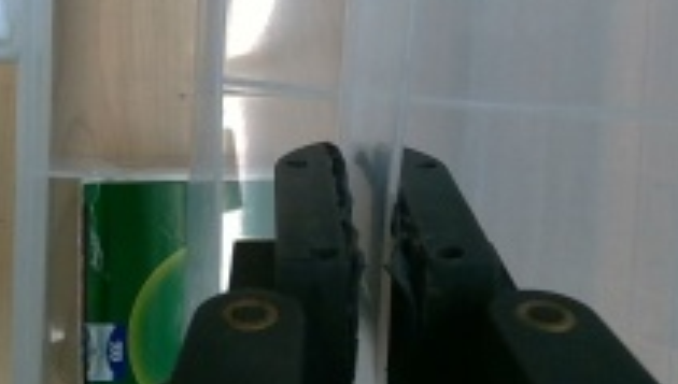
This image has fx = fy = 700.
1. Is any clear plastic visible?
Yes, it is.
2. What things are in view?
Black gripper fingers, clear plastic bins, a green package, a wooden surface.
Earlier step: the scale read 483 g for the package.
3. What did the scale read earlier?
The scale read 483 g.
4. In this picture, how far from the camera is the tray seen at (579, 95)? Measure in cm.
about 21.9 cm
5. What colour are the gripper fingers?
The gripper fingers are black.
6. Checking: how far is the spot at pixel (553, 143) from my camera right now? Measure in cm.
about 21.6 cm
